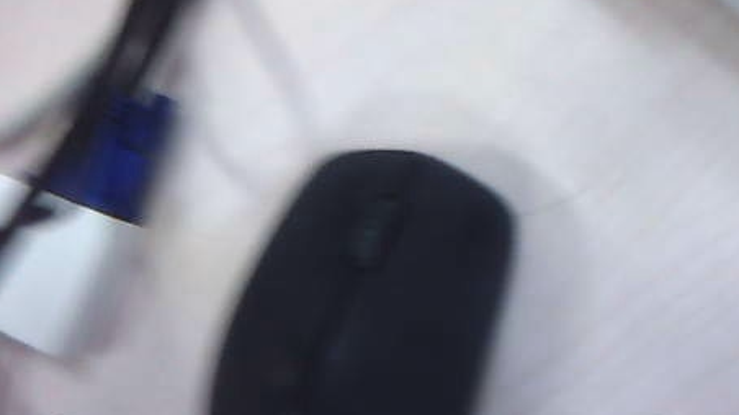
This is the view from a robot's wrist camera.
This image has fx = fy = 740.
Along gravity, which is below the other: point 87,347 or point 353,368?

Point 87,347.

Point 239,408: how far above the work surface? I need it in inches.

Around 1.2 in.

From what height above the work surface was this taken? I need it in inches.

Around 7.2 in.

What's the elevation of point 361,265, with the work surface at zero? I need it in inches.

Around 1.1 in.

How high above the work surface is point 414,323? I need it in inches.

Around 1.1 in.

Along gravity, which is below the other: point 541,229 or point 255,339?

Point 541,229.

